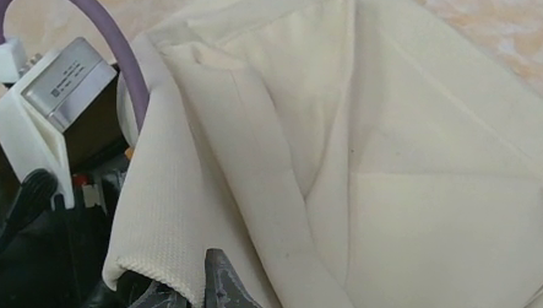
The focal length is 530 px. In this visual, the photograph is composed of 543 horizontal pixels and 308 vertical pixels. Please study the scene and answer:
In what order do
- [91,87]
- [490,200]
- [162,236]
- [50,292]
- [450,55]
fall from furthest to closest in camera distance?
[450,55], [490,200], [91,87], [50,292], [162,236]

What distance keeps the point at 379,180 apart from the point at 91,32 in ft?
0.998

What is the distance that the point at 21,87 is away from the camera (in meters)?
0.218

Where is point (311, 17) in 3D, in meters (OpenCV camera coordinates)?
(0.028, -0.097, 0.393)

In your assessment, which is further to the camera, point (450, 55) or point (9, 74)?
point (450, 55)

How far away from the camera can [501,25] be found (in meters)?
0.446

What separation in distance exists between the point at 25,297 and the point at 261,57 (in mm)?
237

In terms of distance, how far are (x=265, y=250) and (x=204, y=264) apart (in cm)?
15.8

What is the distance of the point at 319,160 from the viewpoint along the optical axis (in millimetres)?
357

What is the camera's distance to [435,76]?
0.380 m

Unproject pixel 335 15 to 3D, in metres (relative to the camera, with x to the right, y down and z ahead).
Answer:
(0.045, -0.099, 0.395)

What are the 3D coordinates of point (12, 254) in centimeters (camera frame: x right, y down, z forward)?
(-10.3, 4.0, 20.0)

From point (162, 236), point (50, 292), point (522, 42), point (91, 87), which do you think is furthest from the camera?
point (522, 42)

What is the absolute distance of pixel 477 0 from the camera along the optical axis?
0.460 m

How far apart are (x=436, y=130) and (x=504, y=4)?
0.156 metres

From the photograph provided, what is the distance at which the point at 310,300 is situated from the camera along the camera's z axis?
0.905 ft

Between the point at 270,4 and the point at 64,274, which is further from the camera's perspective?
the point at 270,4

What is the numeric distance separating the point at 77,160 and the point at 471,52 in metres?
0.274

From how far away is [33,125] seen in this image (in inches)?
8.71

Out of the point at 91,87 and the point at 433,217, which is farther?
the point at 433,217

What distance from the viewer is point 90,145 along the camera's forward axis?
0.782ft

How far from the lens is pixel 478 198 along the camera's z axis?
1.086 feet

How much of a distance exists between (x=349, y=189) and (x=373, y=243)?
0.038m
